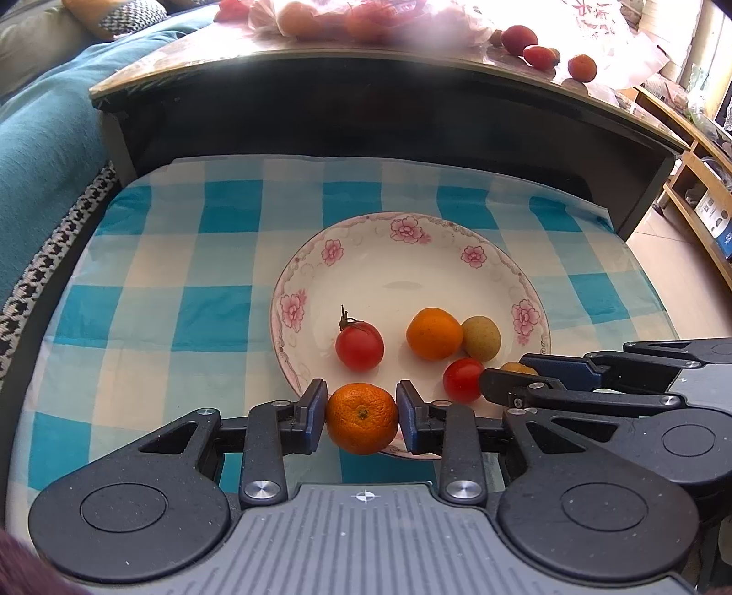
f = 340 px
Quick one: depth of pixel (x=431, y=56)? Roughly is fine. 20 centimeters
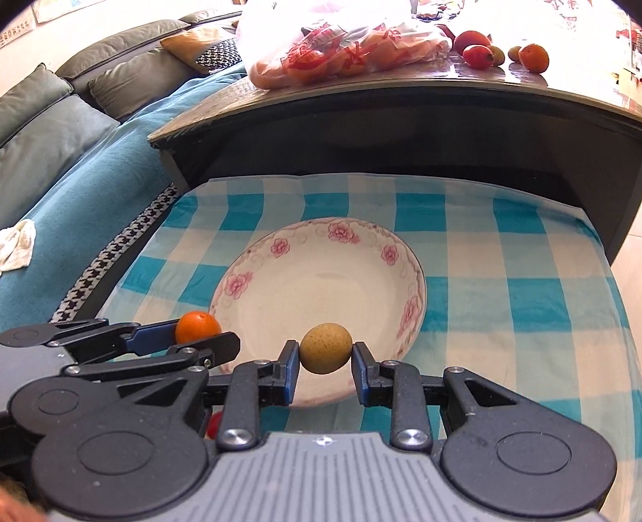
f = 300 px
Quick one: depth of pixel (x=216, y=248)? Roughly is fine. 35 centimeters
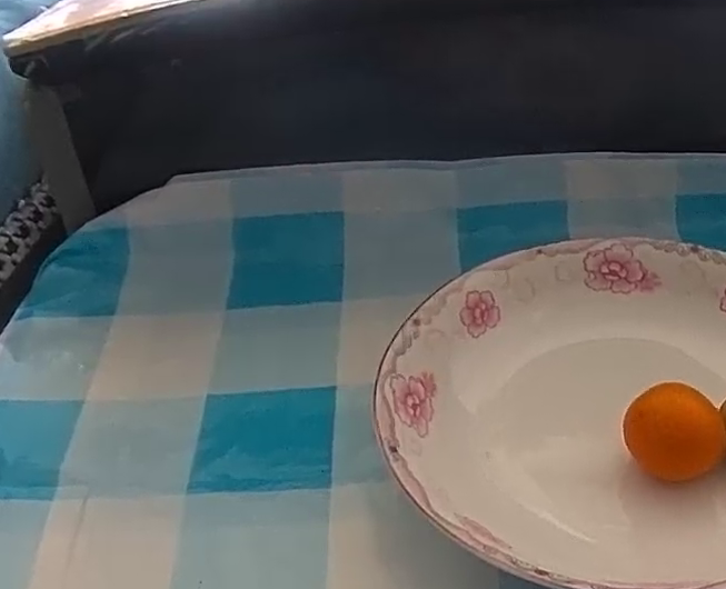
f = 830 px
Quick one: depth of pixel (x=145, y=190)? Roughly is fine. 42 centimeters
